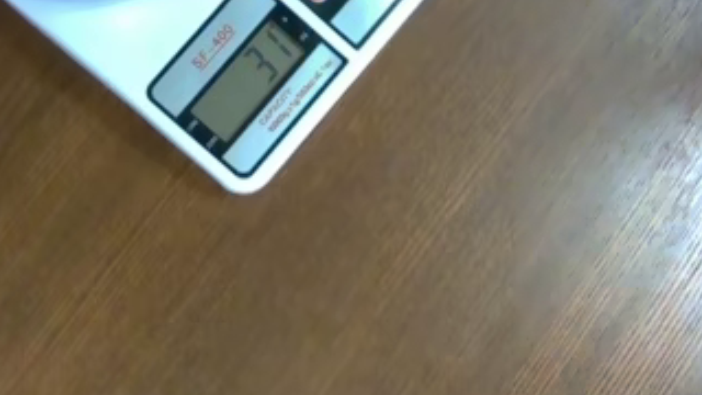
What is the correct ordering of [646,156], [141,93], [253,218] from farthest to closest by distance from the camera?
1. [646,156]
2. [253,218]
3. [141,93]

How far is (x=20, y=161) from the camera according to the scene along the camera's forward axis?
29.0 centimetres

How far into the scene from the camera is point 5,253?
0.933ft

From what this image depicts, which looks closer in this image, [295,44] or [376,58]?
[295,44]

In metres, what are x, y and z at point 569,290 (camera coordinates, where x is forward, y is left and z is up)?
(0.327, -0.092, -0.040)

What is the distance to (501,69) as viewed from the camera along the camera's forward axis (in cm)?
33.3

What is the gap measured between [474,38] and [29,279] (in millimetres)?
223

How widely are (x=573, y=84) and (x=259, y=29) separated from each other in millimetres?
144

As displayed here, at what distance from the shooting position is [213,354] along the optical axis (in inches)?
11.63

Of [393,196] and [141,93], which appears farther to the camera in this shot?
[393,196]

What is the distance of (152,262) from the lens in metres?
0.295

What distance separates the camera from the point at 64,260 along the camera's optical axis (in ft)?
0.946

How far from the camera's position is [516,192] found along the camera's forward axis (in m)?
0.327

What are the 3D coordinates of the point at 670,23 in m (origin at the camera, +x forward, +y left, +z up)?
(0.350, -0.143, 0.080)

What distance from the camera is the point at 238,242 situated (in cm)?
30.3

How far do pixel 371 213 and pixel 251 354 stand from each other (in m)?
0.079

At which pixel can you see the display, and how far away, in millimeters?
(251, 75), 293 millimeters

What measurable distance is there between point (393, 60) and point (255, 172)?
0.084 meters
